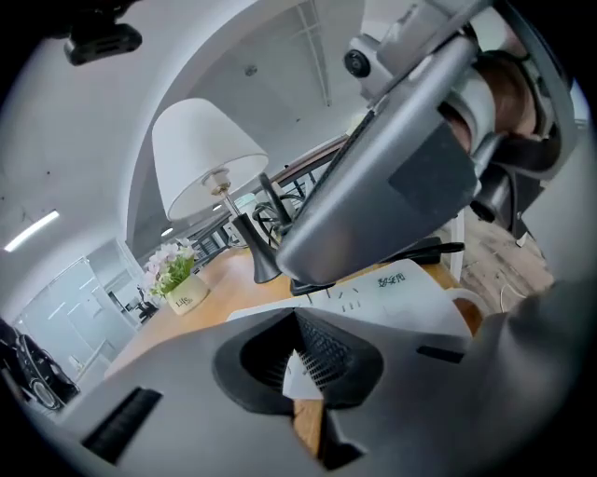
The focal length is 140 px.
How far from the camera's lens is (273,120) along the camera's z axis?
10.140ft

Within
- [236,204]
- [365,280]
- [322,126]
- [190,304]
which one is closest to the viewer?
[365,280]

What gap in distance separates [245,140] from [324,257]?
23.1 cm

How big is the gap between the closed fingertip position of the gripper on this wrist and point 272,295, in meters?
0.122

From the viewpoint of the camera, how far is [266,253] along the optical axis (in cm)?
28.0

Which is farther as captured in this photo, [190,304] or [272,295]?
[190,304]

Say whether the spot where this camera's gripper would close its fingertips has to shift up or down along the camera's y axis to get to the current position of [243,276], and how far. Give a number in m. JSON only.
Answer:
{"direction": "down", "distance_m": 0.046}

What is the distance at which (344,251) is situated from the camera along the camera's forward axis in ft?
0.162

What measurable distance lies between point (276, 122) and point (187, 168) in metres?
4.384

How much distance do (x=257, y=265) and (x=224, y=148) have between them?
21.5cm

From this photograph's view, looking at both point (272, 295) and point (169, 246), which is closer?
point (272, 295)

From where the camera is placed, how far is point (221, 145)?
0.500 feet

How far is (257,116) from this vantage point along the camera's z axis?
2727 millimetres

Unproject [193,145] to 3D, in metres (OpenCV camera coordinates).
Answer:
(-0.137, -0.123, 0.139)

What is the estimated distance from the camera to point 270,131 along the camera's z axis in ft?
11.289

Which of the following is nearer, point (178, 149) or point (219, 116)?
point (178, 149)

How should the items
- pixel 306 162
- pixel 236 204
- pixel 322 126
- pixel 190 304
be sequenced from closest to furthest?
pixel 190 304 < pixel 236 204 < pixel 306 162 < pixel 322 126

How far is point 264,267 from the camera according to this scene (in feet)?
0.896

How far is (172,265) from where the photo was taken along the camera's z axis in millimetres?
289

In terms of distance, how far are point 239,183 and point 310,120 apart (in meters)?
4.822

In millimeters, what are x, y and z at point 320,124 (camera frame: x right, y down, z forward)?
(715, -3672, 3743)

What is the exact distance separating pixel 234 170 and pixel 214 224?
91.6 centimetres

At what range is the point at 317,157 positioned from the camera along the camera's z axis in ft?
2.050

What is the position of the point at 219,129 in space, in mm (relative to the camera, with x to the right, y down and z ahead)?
(-114, -159, 159)

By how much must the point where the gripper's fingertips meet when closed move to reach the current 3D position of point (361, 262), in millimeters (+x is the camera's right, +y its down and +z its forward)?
(16, -44, -60)

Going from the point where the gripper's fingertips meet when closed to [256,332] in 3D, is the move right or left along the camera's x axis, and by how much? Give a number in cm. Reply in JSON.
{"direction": "left", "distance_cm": 2.7}

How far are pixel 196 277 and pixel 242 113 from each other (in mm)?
3686
